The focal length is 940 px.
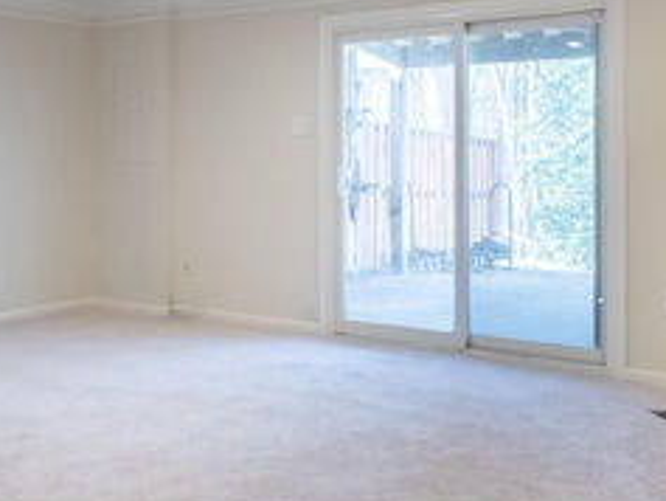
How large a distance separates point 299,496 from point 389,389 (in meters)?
1.54

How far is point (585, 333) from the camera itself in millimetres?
5355

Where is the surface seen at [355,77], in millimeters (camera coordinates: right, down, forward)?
(137, -1121, 6002)

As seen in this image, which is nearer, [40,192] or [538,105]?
[538,105]

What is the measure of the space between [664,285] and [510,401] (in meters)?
1.08

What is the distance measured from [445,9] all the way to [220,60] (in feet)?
5.61

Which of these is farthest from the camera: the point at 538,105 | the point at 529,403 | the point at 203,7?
the point at 203,7

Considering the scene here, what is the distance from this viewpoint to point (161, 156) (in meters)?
6.72

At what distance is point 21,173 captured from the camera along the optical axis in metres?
6.45

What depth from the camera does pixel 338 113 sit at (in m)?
5.99

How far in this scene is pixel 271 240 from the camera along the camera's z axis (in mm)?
6341

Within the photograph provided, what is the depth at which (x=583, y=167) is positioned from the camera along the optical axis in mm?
5301

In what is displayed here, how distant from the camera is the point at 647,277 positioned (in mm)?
5051

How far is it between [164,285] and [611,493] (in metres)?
4.08

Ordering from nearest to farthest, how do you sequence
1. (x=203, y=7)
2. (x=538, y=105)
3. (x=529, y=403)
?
(x=529, y=403)
(x=538, y=105)
(x=203, y=7)

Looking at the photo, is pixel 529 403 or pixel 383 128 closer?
pixel 529 403

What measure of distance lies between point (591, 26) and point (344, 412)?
2522 mm

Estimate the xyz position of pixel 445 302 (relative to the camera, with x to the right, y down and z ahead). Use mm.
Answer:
(675, 305, 5848)

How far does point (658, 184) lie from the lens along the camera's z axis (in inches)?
196

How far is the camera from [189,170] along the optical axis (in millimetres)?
6634

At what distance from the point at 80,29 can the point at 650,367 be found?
4.54 meters

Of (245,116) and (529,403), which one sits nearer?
(529,403)

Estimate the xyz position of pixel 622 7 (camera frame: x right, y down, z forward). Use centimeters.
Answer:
(152, -129, 498)
